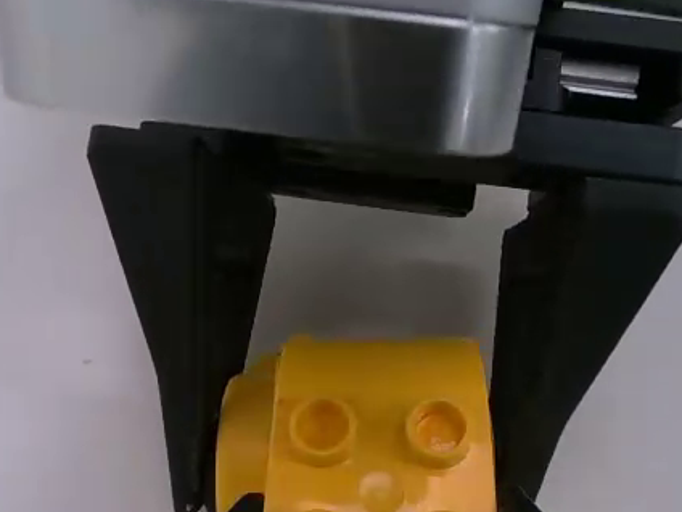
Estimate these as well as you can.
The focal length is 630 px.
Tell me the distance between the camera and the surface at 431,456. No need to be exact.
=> Roughly 9 centimetres.
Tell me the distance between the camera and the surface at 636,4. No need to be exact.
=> Roughly 8 centimetres.
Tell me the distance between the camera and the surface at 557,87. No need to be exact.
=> Roughly 11 centimetres.
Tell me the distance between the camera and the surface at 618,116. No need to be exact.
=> Roughly 11 centimetres.
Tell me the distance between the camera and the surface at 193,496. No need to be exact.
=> Roughly 13 centimetres.
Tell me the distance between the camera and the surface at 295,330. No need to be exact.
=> Roughly 17 centimetres.
